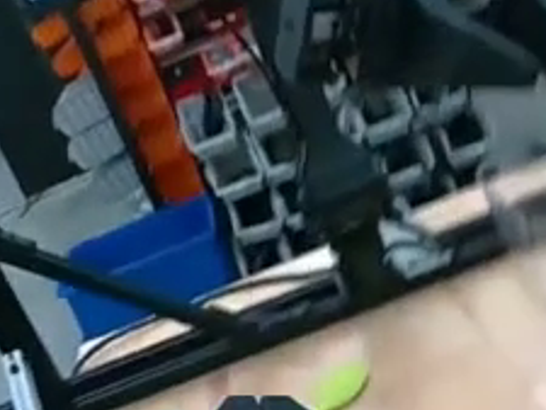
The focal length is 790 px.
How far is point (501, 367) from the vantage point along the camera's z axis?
26.14 inches

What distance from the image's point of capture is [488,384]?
25.59 inches

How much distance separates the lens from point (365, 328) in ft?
2.603

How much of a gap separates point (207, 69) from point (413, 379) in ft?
6.384

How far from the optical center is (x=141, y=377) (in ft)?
2.702

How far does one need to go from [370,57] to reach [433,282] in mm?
476

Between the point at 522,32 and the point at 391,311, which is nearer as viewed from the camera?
the point at 522,32

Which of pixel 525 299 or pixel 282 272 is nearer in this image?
pixel 525 299

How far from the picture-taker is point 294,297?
0.865 m

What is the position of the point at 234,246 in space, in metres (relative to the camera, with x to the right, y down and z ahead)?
(-0.134, 0.139, 2.578)

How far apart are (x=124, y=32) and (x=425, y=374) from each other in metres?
2.193

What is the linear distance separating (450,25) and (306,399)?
431mm

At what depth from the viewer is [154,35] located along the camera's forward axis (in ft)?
8.171

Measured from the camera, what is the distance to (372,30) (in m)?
0.383

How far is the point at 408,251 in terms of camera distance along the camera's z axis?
86.0 cm

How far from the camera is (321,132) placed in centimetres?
76.5

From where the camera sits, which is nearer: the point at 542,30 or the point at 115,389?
the point at 542,30

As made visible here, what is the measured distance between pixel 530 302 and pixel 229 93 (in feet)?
5.990

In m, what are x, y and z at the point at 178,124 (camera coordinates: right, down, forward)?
(-0.335, -0.272, 2.741)

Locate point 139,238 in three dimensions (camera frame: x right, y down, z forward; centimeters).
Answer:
(-47.1, 12.0, 271.5)

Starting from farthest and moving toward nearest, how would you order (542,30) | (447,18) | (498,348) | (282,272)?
(282,272)
(498,348)
(542,30)
(447,18)

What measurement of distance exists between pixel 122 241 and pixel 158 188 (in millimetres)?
292

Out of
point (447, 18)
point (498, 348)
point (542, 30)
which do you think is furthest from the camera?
point (498, 348)
